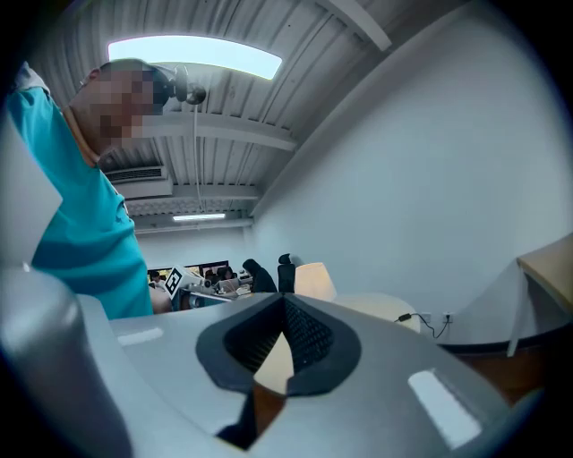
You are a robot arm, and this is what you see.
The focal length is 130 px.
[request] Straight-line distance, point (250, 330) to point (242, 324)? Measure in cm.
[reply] about 1.0cm
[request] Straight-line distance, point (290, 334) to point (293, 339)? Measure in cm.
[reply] about 0.5cm
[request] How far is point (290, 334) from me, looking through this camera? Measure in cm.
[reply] about 8.8cm
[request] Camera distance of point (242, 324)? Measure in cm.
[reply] about 5.9cm
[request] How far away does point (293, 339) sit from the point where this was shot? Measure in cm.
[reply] about 8.4cm
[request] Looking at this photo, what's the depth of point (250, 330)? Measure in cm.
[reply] about 6.4cm
